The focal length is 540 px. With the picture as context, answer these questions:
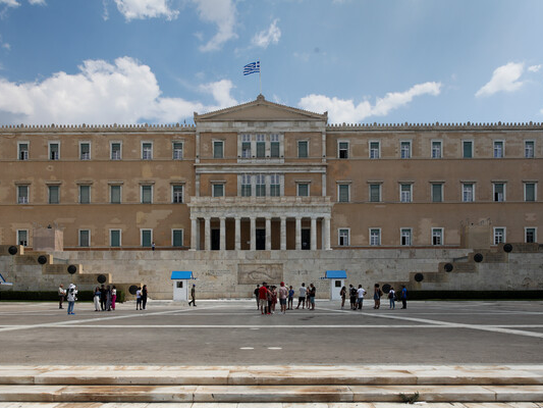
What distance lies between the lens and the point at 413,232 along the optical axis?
171 ft

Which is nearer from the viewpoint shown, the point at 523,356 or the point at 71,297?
the point at 523,356

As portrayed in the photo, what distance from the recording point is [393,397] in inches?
343

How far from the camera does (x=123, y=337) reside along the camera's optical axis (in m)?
15.0

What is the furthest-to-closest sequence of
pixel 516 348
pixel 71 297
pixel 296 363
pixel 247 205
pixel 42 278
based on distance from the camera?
pixel 247 205 > pixel 42 278 > pixel 71 297 > pixel 516 348 > pixel 296 363

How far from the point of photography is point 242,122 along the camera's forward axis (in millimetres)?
52696

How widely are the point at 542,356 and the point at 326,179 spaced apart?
4136 cm

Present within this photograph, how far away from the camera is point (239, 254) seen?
3995cm

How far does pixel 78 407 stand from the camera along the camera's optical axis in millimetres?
8240

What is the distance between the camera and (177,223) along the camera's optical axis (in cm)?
5166

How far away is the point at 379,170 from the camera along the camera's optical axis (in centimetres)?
5316

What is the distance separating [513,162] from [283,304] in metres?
37.5

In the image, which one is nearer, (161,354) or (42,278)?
(161,354)

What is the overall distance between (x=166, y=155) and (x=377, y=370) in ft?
149

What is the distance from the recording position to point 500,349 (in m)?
12.8

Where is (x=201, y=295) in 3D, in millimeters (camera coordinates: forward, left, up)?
(39070, 5094, -6604)

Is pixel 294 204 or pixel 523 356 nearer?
pixel 523 356

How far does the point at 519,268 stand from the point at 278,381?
33.7 metres

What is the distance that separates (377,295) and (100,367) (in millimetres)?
20489

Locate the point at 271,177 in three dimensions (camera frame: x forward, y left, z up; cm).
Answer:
(5230, 1, 251)

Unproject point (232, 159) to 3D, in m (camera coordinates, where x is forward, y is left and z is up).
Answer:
(52.36, 3.76, 4.30)

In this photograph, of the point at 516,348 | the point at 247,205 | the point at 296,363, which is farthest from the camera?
the point at 247,205

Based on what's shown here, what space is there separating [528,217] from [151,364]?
49.6 m
